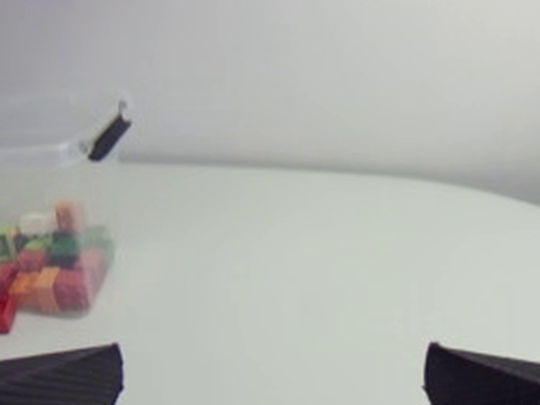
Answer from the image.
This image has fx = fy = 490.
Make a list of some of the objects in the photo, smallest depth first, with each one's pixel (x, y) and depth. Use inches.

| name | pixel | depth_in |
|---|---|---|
| small colored cube | [69, 218] | 15.3 |
| small colored cube | [39, 222] | 15.3 |
| small colored cube | [63, 248] | 15.9 |
| small colored cube | [31, 259] | 16.1 |
| small colored cube | [72, 291] | 16.9 |
| small colored cube | [44, 298] | 17.0 |

